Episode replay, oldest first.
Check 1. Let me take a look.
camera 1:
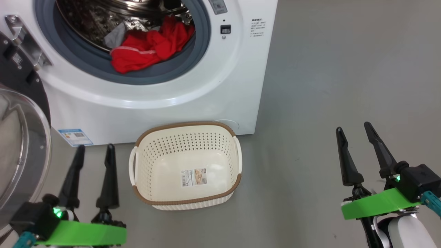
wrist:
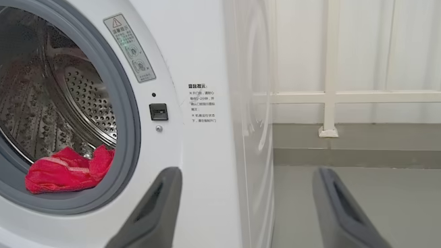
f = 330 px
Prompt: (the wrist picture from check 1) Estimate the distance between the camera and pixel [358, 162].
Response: About 43.3 inches.

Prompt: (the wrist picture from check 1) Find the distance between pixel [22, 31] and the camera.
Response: About 27.1 inches.

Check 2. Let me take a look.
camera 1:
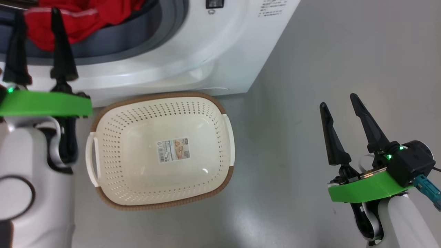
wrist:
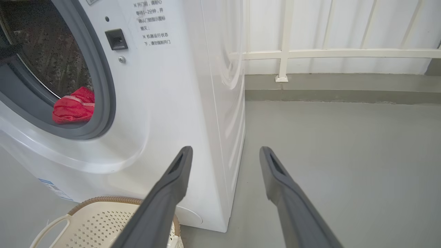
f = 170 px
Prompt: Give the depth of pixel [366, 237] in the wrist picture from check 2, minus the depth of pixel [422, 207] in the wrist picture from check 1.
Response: -19.6 inches.

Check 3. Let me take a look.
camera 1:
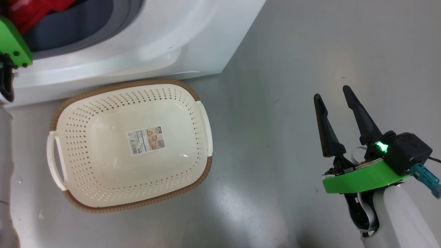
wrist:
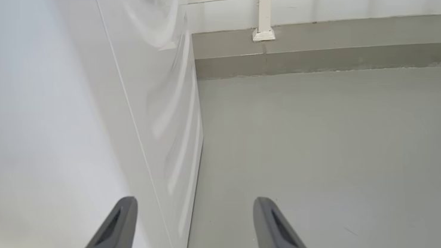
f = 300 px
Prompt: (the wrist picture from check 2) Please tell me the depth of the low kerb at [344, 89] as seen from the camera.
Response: About 32.3 inches.

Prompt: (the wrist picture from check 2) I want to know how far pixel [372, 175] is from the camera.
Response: About 20.1 inches.

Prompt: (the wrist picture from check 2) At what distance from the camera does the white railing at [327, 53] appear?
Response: About 32.8 inches.

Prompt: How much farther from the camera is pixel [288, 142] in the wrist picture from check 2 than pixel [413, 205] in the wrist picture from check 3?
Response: 5.5 inches.

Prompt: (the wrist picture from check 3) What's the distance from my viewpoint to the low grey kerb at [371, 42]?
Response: About 35.9 inches.

